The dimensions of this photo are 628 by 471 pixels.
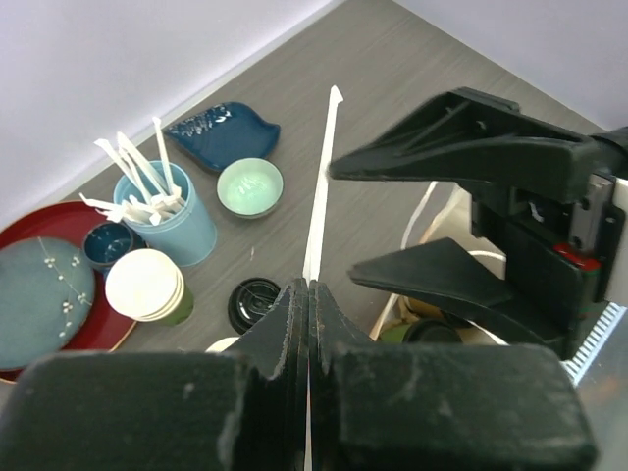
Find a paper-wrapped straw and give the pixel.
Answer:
(320, 186)

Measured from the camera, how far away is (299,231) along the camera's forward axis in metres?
0.67

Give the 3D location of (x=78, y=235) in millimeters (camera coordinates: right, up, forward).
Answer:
(-412, 3, 664)

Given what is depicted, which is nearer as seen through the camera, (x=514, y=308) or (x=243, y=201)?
(x=514, y=308)

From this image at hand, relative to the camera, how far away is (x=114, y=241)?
0.64m

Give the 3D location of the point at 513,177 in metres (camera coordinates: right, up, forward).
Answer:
(0.081, 0.025, 0.156)

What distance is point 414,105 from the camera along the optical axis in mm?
789

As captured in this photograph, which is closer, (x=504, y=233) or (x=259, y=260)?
(x=504, y=233)

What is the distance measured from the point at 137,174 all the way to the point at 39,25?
10.03 inches

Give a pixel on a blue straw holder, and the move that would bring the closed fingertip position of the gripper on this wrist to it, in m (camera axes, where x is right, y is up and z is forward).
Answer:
[169, 224], offset (-0.192, 0.036, 0.367)

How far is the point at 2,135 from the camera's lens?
1.939 ft

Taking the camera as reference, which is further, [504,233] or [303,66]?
[303,66]

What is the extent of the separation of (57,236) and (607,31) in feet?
3.45

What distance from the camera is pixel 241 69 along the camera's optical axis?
2.727ft

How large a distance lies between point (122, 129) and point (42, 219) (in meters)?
0.22

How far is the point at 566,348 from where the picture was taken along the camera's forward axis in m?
0.18

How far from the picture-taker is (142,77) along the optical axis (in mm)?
702

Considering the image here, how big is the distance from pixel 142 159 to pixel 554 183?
504 millimetres

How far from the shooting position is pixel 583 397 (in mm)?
563
